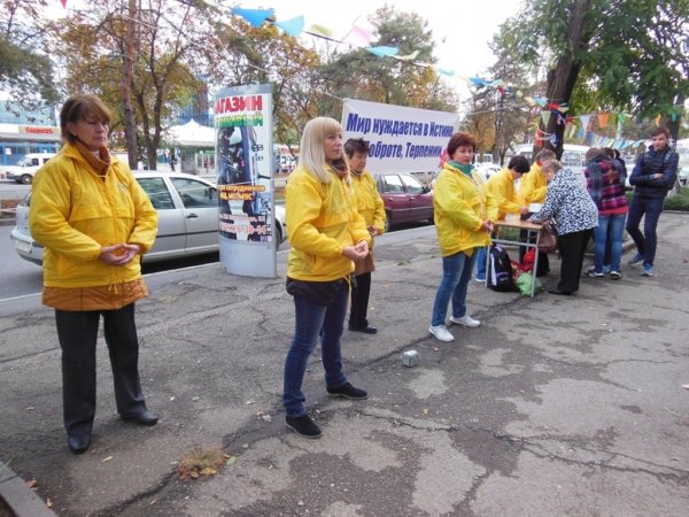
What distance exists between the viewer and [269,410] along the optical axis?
3302 mm

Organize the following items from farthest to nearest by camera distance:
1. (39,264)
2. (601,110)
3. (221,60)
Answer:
(221,60)
(601,110)
(39,264)

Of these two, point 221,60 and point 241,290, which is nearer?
point 241,290

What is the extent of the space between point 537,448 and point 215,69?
59.4 ft

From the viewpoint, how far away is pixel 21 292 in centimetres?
670

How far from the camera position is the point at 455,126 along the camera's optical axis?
7361mm

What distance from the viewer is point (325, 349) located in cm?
334

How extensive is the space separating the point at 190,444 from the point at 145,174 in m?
5.72

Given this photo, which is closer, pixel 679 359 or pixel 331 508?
pixel 331 508

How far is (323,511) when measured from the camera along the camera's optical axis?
2.37m

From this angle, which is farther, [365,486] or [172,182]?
[172,182]

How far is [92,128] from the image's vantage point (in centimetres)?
261

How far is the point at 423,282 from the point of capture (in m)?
6.81

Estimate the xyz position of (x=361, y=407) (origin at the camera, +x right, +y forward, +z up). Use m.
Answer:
(0.11, 3.37, -0.99)

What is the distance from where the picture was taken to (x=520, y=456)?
283 centimetres

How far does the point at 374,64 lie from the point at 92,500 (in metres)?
26.6

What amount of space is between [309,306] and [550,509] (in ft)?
5.16

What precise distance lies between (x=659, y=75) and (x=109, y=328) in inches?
311

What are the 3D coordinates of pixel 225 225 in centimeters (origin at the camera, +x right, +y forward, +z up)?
(-165, 704, 46)

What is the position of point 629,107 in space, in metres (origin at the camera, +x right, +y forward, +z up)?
(4.61, 8.17, 2.44)

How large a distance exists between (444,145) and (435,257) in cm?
205

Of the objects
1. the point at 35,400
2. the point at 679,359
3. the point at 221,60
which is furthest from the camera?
the point at 221,60

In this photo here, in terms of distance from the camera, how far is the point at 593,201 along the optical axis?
632cm
